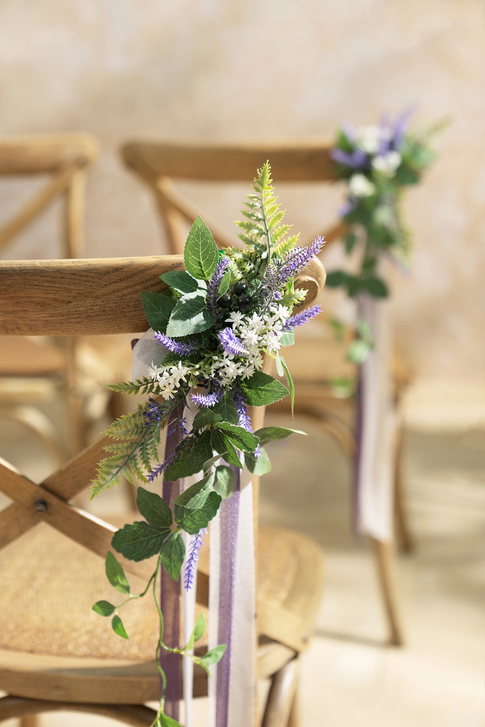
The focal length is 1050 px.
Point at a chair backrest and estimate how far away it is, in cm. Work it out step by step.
Location: (221, 170)
Endpoints: (129, 168), (330, 168)
Size in pixels = 330 - 129 = 201 px
Actual size ≈ 34.5 cm
Distance = focal length * actual size / size in pixels = 1050 * 34.5 / 201 = 180.2 cm
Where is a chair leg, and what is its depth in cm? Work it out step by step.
Location: (389, 587)
Endpoints: (379, 540), (398, 645)
Size in pixels = sqrt((398 - 379)^2 + (645 - 540)^2) = 107 px
Actual size ≈ 18.4 cm
Distance = focal length * actual size / size in pixels = 1050 * 18.4 / 107 = 180.6 cm
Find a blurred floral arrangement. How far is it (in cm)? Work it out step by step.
Location: (376, 205)
Endpoints: (353, 360), (387, 118)
Size in pixels = sqrt((387 - 353)^2 + (360 - 118)^2) = 244 px
Actual size ≈ 39.8 cm
Distance = focal length * actual size / size in pixels = 1050 * 39.8 / 244 = 171.3 cm
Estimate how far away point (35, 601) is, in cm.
127.9
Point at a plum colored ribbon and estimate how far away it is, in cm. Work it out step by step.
Location: (374, 428)
Endpoints: (374, 299), (374, 537)
Size in pixels = 537 - 299 = 238 px
Actual size ≈ 39.9 cm
Distance = focal length * actual size / size in pixels = 1050 * 39.9 / 238 = 176.0 cm
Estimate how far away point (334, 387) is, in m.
1.821
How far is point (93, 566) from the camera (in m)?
1.340
